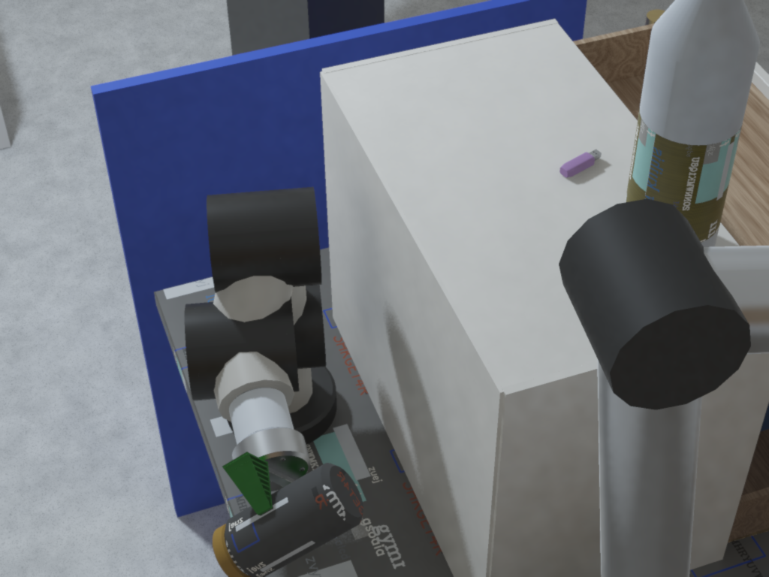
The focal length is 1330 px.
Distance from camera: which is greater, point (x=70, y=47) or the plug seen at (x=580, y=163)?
Point (x=70, y=47)
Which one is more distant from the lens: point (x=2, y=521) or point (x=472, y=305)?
Point (x=2, y=521)
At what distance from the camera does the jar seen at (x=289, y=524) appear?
Roughly 1.26 m
